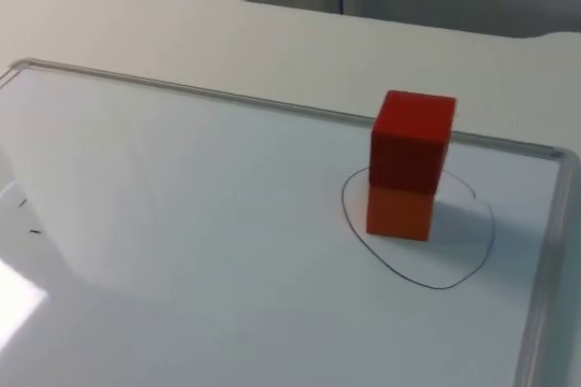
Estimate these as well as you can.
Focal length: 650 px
**If you pan a magnifier upward starting at the photo's bottom edge, which of the bottom cube @ (398, 214) or the red cube @ (410, 131) does it pass over first?**
the bottom cube

**If the photo is trimmed a little at a time from the bottom, which of the red cube @ (410, 131) or the bottom cube @ (398, 214) gets cut off first?**
the bottom cube

